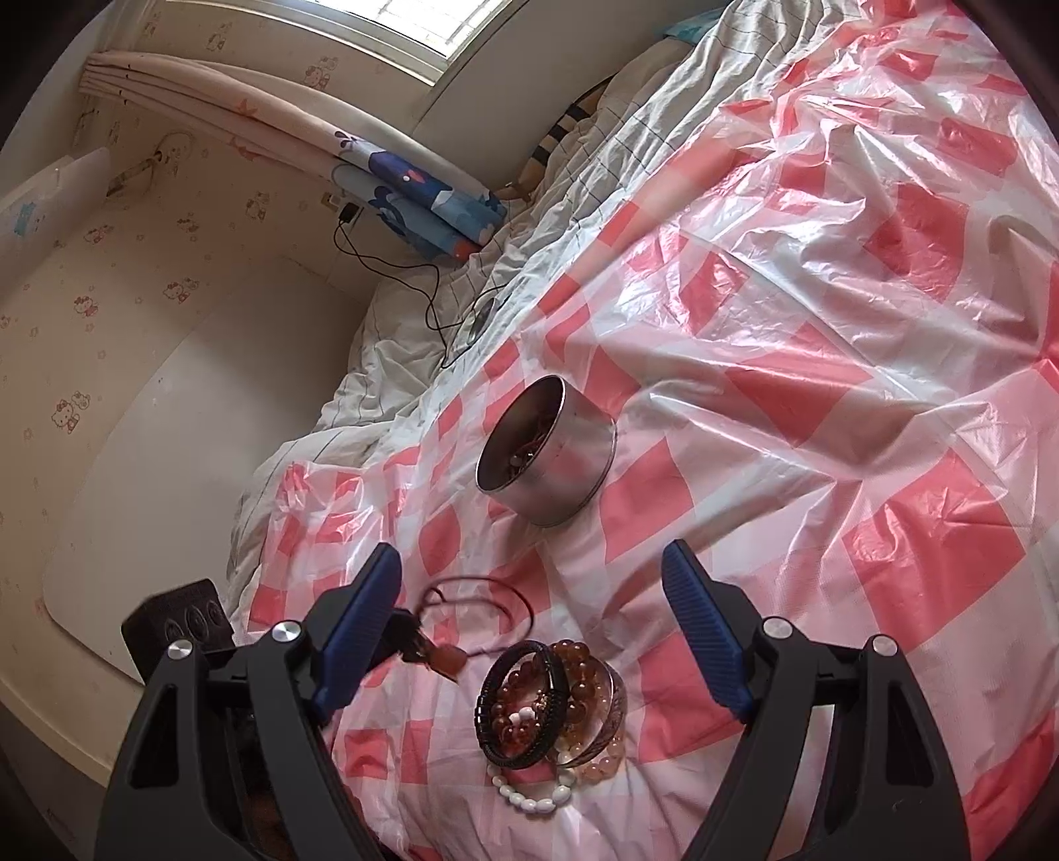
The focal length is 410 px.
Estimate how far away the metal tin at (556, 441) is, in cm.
27.0
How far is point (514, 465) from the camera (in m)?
0.325
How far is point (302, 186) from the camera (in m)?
0.971
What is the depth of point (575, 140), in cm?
73.5
